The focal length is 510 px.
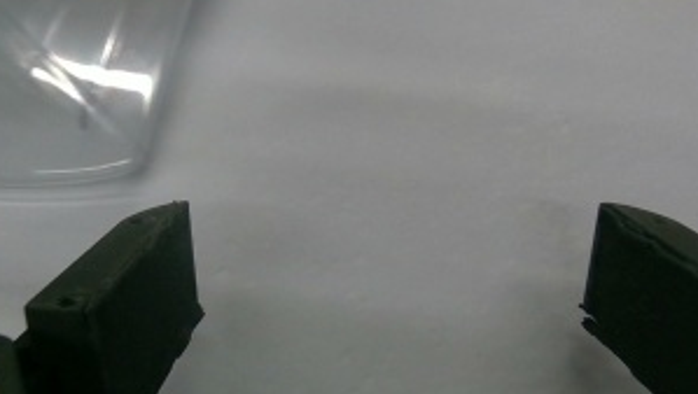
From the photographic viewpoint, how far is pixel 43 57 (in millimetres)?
151

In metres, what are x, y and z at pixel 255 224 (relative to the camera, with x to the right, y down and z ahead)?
(-0.023, 0.007, 0.124)

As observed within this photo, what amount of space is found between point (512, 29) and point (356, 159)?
0.217 ft

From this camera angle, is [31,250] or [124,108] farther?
[124,108]

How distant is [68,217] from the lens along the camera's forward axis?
0.125 meters

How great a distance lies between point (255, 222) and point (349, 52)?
0.058 m

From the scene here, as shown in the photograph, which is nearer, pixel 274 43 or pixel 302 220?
pixel 302 220

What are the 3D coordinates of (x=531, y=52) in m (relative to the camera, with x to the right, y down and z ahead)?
(0.053, -0.042, 0.148)

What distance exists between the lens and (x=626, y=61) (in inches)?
5.83

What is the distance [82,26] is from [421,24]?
0.104m

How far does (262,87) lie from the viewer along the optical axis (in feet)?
0.468

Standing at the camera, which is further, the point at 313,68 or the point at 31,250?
the point at 313,68

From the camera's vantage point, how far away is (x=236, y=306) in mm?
117

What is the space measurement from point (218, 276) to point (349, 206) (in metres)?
0.035

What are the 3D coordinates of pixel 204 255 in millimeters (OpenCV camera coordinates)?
(-35, 14, 122)

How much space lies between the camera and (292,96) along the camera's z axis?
0.461 ft

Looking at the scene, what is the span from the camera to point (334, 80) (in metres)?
0.143

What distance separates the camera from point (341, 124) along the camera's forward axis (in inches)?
5.35

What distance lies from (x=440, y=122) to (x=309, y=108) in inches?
1.40

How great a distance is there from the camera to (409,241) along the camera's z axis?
4.82 inches

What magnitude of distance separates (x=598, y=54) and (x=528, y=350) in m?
0.091
